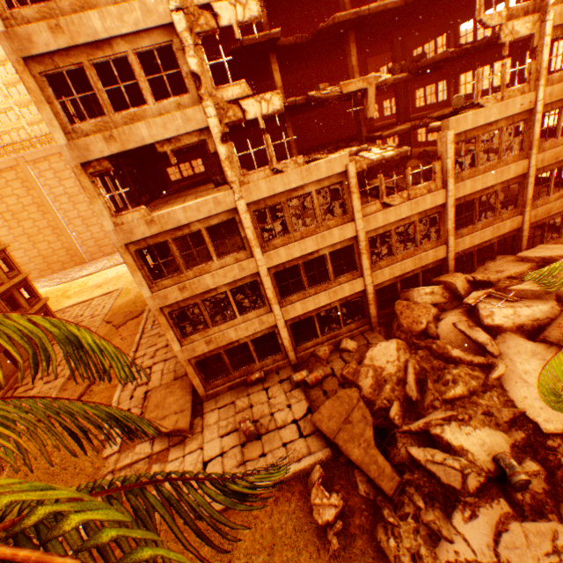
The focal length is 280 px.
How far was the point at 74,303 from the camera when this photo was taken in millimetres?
36906

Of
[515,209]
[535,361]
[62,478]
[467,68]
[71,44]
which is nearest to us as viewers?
[71,44]

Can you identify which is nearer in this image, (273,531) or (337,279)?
(273,531)

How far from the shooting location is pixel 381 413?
36.7 ft

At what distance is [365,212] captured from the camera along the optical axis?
1330 cm

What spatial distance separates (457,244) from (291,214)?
9223 millimetres

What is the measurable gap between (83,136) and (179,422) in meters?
12.2

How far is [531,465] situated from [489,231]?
11598 millimetres

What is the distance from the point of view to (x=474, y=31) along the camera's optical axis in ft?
63.7

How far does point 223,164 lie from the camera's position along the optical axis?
10781 millimetres

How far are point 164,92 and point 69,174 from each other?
4063cm

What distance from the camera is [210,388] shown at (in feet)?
48.1

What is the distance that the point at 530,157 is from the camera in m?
14.4

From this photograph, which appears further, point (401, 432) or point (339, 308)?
point (339, 308)

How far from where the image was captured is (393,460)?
922 centimetres

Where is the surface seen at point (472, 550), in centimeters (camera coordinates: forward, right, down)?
(745, 506, 711)

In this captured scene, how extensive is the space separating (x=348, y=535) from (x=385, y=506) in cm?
144

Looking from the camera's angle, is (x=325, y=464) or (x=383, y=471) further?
(x=325, y=464)

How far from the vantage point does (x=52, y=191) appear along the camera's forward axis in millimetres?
46469

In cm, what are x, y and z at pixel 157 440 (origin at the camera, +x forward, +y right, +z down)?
(1338, -587, 754)

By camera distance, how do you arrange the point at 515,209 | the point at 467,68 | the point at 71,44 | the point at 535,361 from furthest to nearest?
1. the point at 467,68
2. the point at 515,209
3. the point at 535,361
4. the point at 71,44

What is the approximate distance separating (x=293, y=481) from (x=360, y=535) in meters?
2.58

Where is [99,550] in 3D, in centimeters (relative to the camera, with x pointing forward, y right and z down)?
(202, -130, 193)
